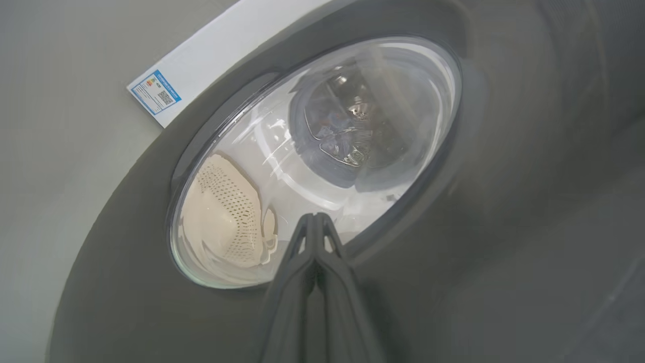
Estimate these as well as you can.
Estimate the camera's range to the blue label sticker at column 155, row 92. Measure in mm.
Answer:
Roughly 526 millimeters from the viewpoint.
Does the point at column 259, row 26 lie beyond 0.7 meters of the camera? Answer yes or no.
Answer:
no
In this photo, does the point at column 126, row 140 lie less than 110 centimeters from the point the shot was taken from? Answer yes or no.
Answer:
yes
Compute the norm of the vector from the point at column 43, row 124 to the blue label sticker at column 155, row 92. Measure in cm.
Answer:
roughly 19.6 centimeters
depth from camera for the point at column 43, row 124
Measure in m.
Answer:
Looks like 0.406 meters.
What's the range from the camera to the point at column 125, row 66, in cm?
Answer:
I'd estimate 55.0 centimeters.
